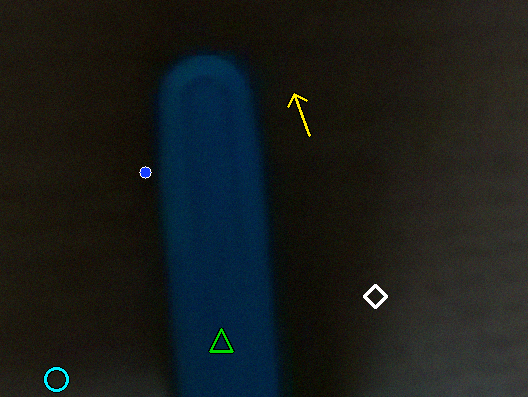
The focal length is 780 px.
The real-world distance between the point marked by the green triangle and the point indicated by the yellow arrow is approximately 27 millimetres.
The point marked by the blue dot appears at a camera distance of 86 millimetres.
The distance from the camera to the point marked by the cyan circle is 90 millimetres.
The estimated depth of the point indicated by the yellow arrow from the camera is 86 millimetres.
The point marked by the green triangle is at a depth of 80 millimetres.
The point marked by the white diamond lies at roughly 93 millimetres from the camera.
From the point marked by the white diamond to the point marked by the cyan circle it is 39 millimetres.
